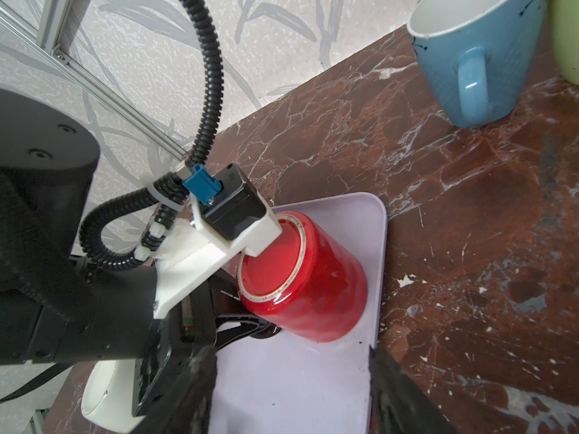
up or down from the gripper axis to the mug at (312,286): down
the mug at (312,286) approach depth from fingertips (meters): 0.065
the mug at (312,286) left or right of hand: right
